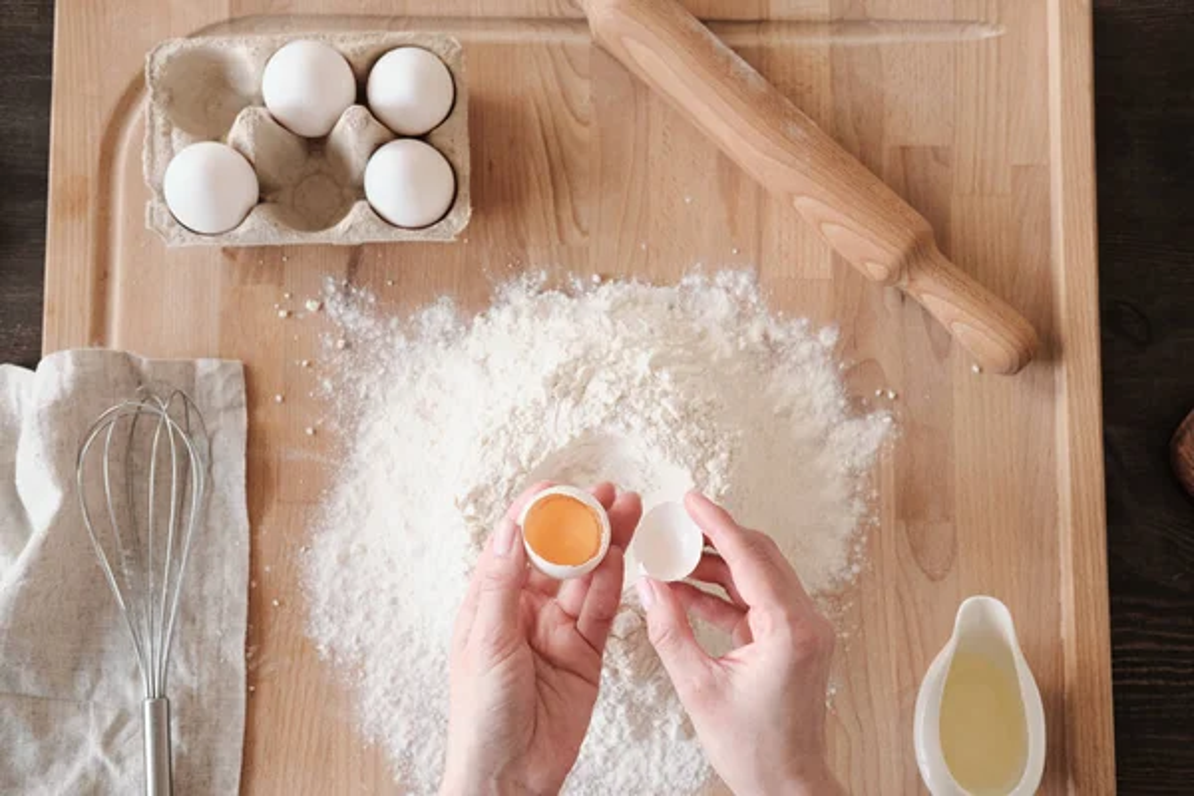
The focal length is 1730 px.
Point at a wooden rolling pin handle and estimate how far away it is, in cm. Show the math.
Location: (970, 313)
Edge pixels: (910, 259), (1027, 363)
Apparent size = √((1027 - 910)² + (363 - 259)²) = 157 px
True size ≈ 7.7 cm
Depth = focal length · true size / apparent size = 1730 · 7.7 / 157 = 84.8 cm
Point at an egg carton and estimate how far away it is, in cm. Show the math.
Location: (283, 156)
Edge pixels: (148, 116), (466, 172)
Apparent size = √((466 - 148)² + (172 - 116)²) = 323 px
True size ≈ 15.8 cm
Depth = focal length · true size / apparent size = 1730 · 15.8 / 323 = 84.6 cm
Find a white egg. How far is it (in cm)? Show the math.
Location: (307, 88)
Edge pixels: (291, 42), (325, 134)
Apparent size = √((325 - 291)² + (134 - 42)²) = 98 px
True size ≈ 4.6 cm
Depth = focal length · true size / apparent size = 1730 · 4.6 / 98 = 81.2 cm
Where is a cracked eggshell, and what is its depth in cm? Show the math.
Location: (566, 568)
Edge pixels: (566, 580), (572, 486)
Apparent size = √((572 - 566)² + (580 - 486)²) = 94 px
True size ≈ 4.1 cm
Depth = focal length · true size / apparent size = 1730 · 4.1 / 94 = 75.5 cm
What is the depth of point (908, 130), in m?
0.890
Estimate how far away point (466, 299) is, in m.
0.880
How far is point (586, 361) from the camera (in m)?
0.836
